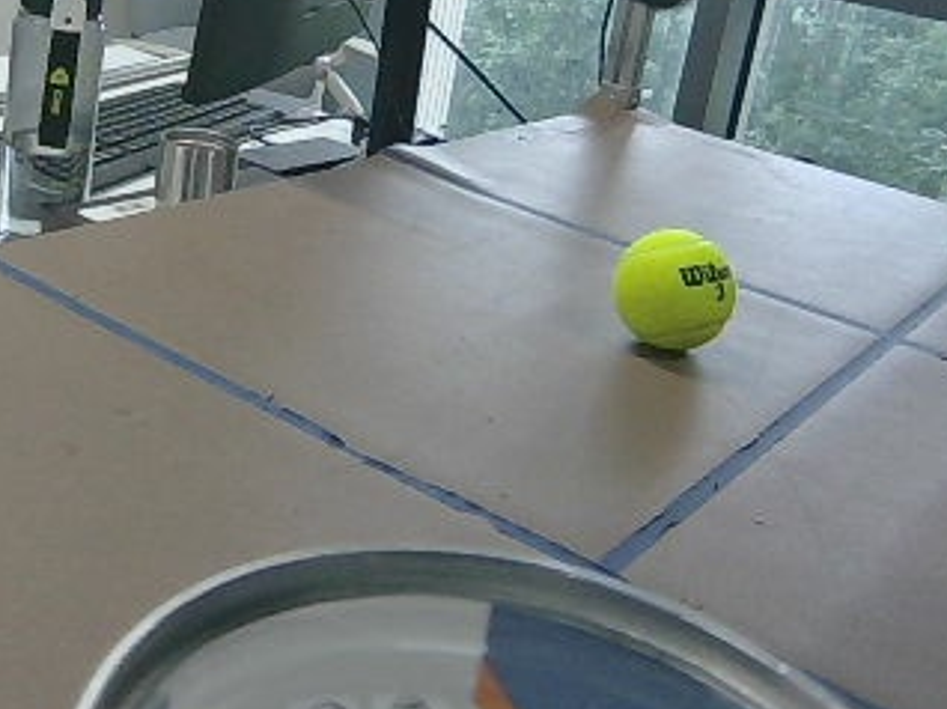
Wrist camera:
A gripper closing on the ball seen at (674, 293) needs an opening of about 6.4 centimeters.
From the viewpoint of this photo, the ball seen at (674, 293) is 75.8 centimeters away.
